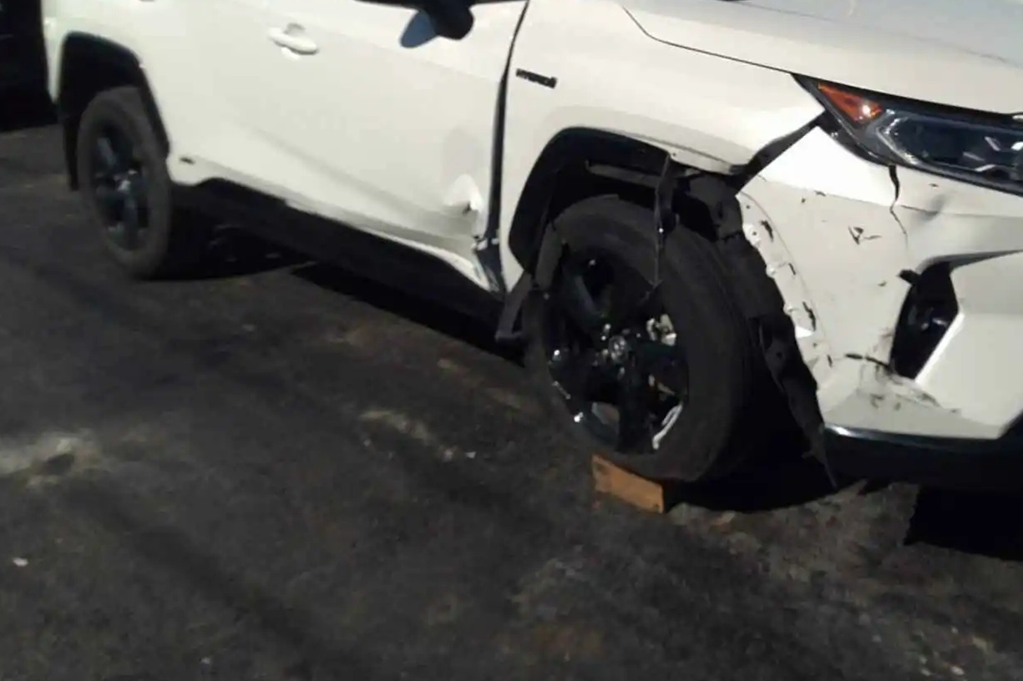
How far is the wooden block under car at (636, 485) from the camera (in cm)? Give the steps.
Edges: (591, 467), (672, 502)
Actual size ≈ 22.8 cm
Apparent size = sqrt((672 - 591)^2 + (502 - 467)^2) = 88 px
Focal length ≈ 1210 px
Depth = focal length * actual size / apparent size = 1210 * 22.8 / 88 = 313.5 cm
